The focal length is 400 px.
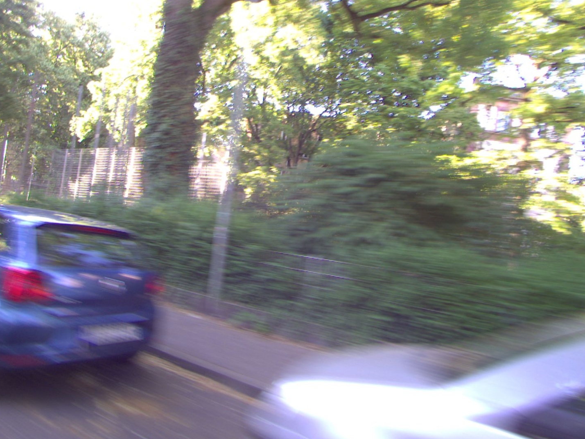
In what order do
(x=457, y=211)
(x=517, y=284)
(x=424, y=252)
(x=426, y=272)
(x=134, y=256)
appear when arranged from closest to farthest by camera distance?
(x=134, y=256), (x=517, y=284), (x=426, y=272), (x=424, y=252), (x=457, y=211)

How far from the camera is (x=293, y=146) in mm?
42806

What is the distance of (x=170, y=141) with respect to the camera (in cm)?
976

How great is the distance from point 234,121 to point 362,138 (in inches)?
84.3

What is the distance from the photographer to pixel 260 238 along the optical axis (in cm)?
637

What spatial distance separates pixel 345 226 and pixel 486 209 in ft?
7.38

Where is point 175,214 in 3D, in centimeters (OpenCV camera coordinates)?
(-228, -9, 775)

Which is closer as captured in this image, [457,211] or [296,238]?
[457,211]

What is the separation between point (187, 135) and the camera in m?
10.1

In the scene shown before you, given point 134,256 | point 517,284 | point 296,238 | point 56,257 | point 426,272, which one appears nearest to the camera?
point 56,257

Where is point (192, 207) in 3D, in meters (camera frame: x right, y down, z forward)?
(-1.96, -0.23, 7.81)

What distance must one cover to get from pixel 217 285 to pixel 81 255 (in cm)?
245

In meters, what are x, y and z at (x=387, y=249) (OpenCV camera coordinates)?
(1.33, 0.40, 5.76)

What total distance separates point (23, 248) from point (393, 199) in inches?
239

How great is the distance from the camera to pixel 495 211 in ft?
21.5

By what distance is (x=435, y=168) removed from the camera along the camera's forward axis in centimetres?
649

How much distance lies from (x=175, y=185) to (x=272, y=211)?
10.0 ft

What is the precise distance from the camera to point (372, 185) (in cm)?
653

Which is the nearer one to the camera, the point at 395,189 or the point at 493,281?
the point at 493,281

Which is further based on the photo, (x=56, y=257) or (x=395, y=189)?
(x=395, y=189)

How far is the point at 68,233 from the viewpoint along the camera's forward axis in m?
3.40

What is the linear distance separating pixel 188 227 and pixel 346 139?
3.06 meters

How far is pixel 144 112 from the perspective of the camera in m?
10.5
